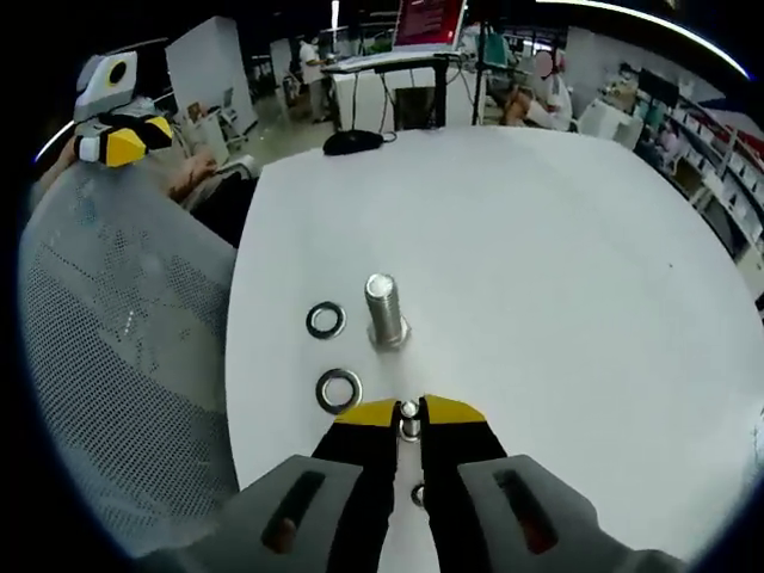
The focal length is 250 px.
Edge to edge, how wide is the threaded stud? 19 millimeters
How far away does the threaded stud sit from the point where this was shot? 155 millimeters
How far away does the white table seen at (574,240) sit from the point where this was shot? 261 millimeters
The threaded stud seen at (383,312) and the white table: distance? 264 millimeters
